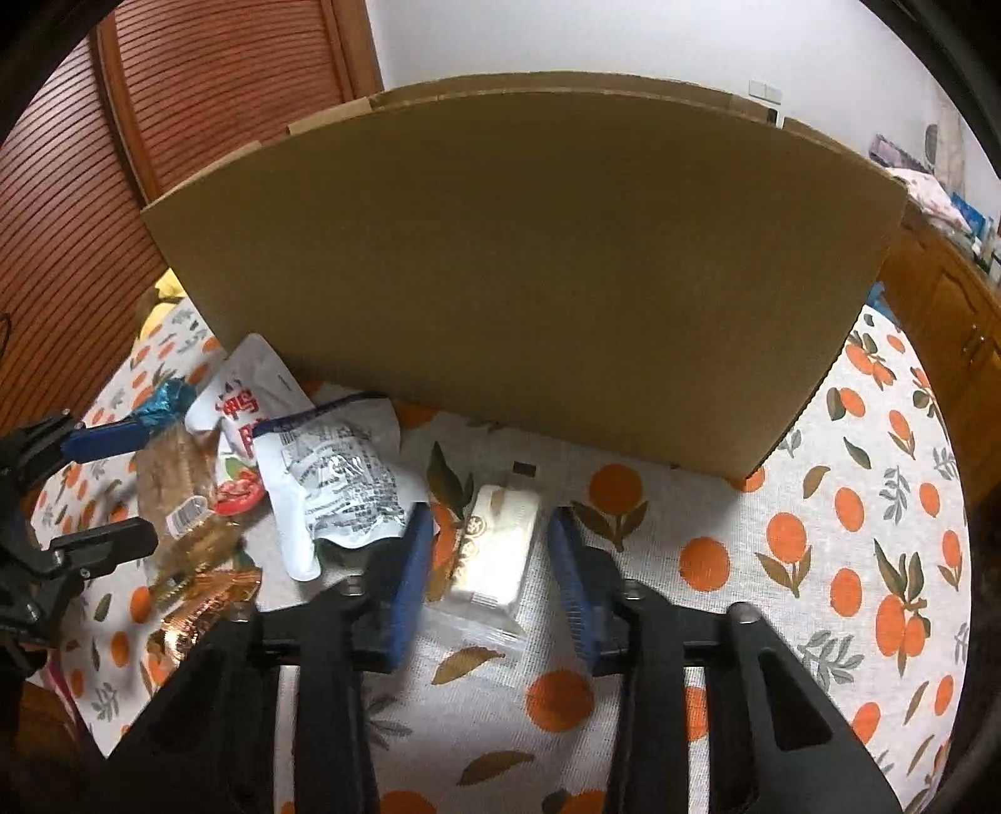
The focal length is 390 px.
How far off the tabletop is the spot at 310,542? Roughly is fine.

19 mm

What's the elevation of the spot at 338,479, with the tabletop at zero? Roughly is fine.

19 mm

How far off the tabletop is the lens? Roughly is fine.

128 mm

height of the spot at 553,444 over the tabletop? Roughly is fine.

0 mm

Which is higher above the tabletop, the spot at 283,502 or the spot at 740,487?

the spot at 283,502

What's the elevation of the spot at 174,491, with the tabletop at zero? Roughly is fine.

21 mm

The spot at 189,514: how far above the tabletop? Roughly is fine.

21 mm

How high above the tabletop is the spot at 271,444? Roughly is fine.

16 mm

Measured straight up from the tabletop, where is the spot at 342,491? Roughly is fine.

19 mm

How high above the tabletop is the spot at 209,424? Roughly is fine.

19 mm

